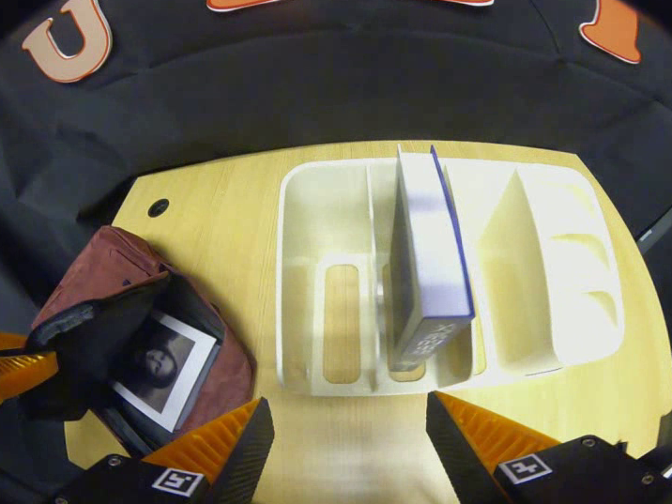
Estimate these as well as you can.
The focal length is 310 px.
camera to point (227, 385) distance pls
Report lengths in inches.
13.0 inches
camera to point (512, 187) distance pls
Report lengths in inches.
11.6 inches
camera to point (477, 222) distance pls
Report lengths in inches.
14.5 inches
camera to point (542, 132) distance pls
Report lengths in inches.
18.6 inches
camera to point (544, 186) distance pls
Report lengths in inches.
10.6 inches
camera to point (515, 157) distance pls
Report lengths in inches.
21.3 inches
